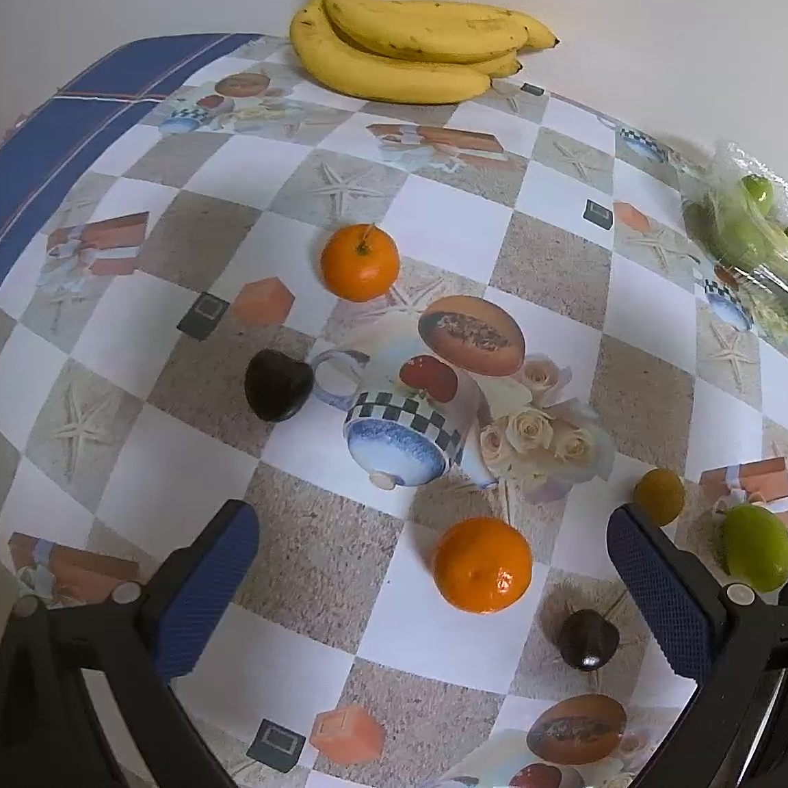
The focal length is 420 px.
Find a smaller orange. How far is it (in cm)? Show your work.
Pixel: (359, 261)
Edge pixels: (322, 272), (398, 253)
Size in the image = √((398 − 322)² + (272 − 253)²) = 78 px
Actual size ≈ 3.6 cm
Depth = focal length × actual size ÷ size in the image = 420 × 3.6 ÷ 78 = 19.4 cm
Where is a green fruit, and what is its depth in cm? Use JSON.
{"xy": [758, 545], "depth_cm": 15.0}
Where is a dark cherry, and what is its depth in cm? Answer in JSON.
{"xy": [587, 638], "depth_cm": 13.8}
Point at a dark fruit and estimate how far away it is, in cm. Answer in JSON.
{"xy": [279, 382], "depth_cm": 15.9}
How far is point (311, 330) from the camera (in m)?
0.19
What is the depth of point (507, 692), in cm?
14.1
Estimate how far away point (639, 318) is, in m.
0.22
